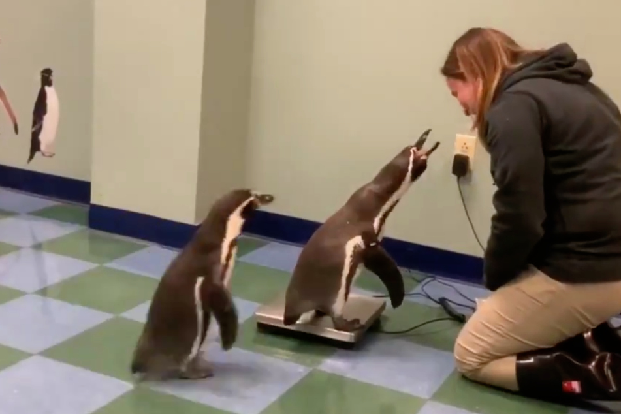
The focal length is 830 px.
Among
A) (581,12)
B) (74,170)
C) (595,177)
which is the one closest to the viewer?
(595,177)

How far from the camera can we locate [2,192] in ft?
11.9

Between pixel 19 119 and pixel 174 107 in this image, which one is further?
pixel 19 119

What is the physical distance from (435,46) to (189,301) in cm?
138

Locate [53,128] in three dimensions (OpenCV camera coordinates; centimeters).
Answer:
(-96, -29, 309)

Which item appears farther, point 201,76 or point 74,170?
point 74,170

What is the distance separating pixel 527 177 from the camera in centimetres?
195

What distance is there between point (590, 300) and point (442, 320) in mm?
625

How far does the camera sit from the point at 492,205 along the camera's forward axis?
9.48ft

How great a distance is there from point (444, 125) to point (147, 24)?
1118 millimetres

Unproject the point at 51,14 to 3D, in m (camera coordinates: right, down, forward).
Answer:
(-1.06, -0.79, 3.41)

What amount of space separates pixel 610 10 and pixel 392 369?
136 centimetres

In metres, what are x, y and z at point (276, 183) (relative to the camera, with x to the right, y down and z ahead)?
(-0.13, -0.09, 3.24)

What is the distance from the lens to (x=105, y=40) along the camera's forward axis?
3.08m

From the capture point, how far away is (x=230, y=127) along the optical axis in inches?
124

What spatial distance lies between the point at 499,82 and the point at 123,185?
1630mm

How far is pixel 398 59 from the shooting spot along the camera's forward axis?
295 cm

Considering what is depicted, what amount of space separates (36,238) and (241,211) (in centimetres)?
129

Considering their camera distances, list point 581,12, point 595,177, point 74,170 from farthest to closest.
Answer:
point 74,170
point 581,12
point 595,177

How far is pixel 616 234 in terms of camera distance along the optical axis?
2033 millimetres

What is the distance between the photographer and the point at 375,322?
8.30ft

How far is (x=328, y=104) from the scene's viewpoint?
309 centimetres
